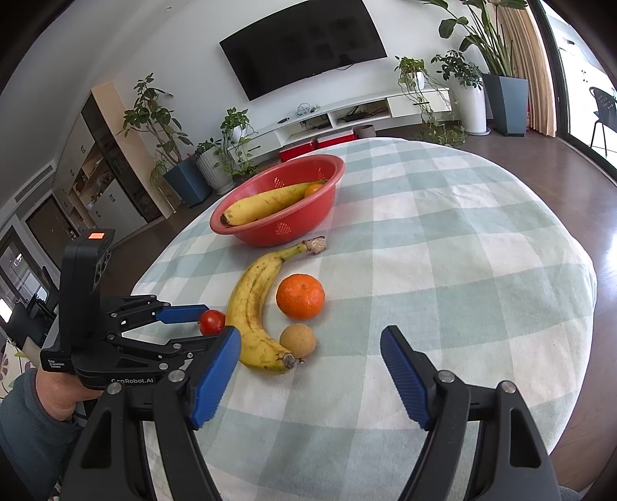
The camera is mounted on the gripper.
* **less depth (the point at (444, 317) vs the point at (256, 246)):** the point at (444, 317)
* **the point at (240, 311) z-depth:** 8in
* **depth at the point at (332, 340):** 7in
